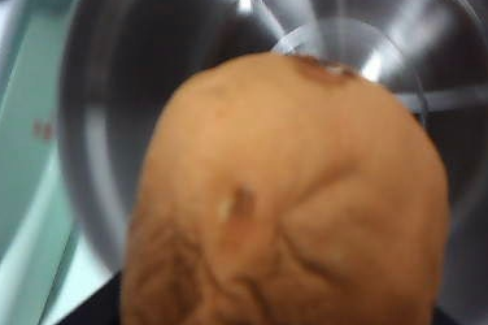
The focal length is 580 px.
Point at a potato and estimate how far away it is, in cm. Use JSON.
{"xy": [290, 226], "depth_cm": 7.3}
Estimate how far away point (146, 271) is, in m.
0.081
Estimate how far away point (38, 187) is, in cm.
22.7
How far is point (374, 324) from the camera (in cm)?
7.2
